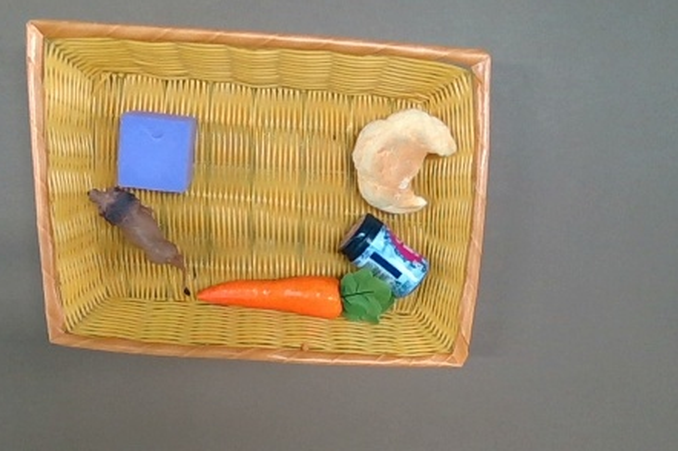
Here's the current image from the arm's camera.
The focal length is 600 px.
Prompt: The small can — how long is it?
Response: 3.2 inches.

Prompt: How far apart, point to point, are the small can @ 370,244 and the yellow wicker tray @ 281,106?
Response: 6.2 inches.

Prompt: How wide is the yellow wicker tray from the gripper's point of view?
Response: 15.6 inches.

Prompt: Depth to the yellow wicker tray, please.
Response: 22.3 inches.

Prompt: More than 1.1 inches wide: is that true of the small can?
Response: Yes.

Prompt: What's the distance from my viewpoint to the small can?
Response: 21.8 inches.

